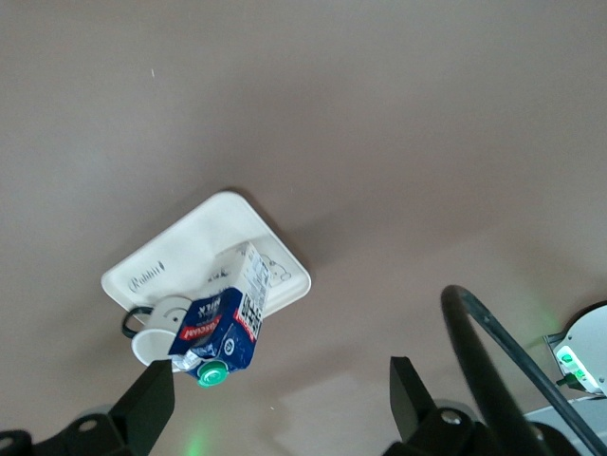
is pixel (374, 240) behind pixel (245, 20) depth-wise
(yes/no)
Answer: yes
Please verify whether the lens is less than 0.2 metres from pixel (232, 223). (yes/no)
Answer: no
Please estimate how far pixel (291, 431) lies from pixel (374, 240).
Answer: approx. 0.524 metres
